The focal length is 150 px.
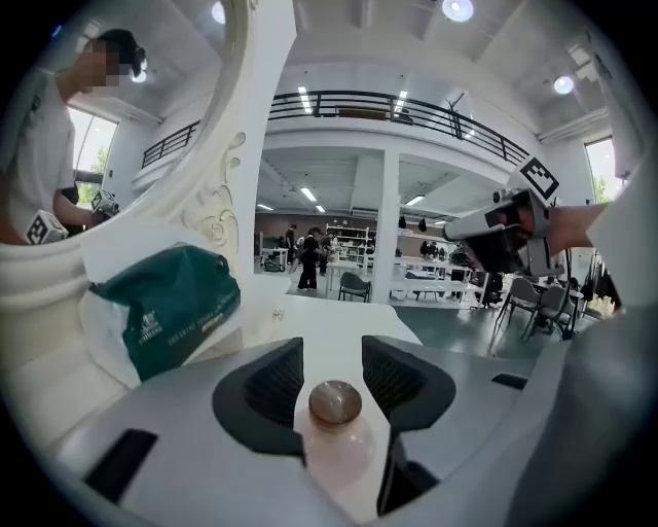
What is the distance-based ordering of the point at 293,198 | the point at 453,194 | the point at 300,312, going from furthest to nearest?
the point at 293,198
the point at 453,194
the point at 300,312

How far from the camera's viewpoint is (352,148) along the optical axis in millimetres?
1920

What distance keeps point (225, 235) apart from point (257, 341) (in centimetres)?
21.1

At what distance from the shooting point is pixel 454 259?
2.346 metres

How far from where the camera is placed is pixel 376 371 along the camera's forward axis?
0.075 m

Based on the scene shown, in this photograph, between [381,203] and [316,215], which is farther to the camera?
[316,215]

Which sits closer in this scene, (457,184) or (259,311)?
(259,311)

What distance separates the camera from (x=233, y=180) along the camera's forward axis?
0.902 feet

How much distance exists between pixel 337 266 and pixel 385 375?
2.737 m

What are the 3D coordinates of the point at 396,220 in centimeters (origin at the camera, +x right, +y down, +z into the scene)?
(90.4, -57.3, 198.3)

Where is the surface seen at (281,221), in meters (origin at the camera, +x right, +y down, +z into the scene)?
(-1.434, -1.210, 4.386)

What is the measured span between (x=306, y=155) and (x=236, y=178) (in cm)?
252.2

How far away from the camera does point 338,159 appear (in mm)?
2505

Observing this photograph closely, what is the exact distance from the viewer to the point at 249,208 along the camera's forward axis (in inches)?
15.13

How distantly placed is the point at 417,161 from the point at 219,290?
2.822 m

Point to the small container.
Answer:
[336,407]

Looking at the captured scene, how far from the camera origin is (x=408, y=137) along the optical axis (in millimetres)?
1748

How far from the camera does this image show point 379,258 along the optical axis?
208.7cm
